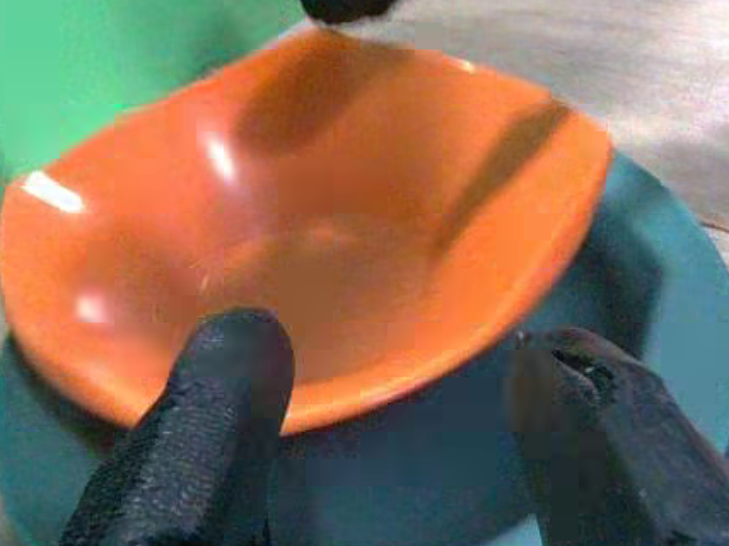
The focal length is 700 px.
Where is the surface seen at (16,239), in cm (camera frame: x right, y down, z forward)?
(-11.6, -1.1, 22.5)

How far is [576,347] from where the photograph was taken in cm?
8.5

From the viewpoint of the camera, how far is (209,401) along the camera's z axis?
0.231ft

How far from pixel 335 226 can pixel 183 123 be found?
74mm

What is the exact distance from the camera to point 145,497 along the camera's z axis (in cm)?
5.9

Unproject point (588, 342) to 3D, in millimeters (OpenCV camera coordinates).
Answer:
(27, 9, 86)

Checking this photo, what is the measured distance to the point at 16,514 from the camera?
7.68 inches

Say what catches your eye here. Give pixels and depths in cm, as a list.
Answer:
- orange bowl [297, 246]: 28.6 cm
- teal plate [639, 330]: 22.2 cm

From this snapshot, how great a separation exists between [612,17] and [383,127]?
213 millimetres

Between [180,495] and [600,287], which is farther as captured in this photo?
[600,287]

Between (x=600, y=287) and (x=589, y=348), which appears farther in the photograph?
(x=600, y=287)

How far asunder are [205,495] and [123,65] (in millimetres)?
360

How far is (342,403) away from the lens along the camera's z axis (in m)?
0.17

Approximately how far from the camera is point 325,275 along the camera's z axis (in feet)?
0.89

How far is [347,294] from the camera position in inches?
10.38

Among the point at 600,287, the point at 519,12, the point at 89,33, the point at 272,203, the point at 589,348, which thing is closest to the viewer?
the point at 589,348

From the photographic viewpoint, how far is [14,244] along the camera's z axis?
224 mm

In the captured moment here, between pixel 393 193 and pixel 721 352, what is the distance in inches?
5.26
